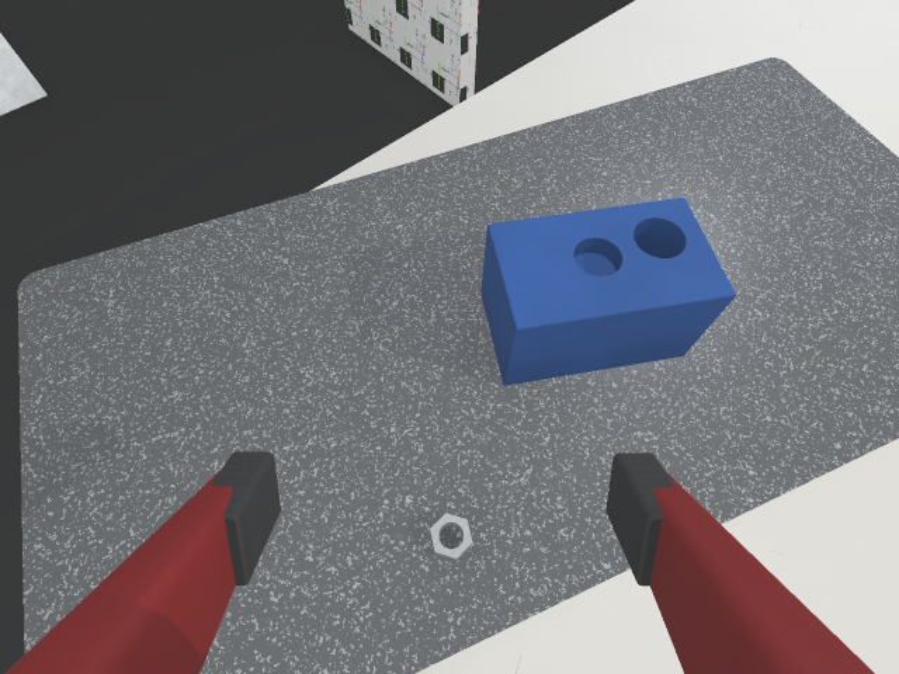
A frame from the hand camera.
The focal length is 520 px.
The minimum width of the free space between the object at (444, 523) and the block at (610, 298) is 7 cm.
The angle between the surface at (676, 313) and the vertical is 0°.
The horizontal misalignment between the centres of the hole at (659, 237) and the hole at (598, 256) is 3 cm.
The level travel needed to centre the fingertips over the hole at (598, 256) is 13 cm.
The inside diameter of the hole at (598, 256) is 2 cm.
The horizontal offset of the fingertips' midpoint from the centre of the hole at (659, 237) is 16 cm.
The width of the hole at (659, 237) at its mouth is 2 cm.
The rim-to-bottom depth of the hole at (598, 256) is 1 cm.
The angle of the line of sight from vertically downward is 29°.
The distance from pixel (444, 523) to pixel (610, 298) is 12 cm.
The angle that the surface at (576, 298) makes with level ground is 0°.
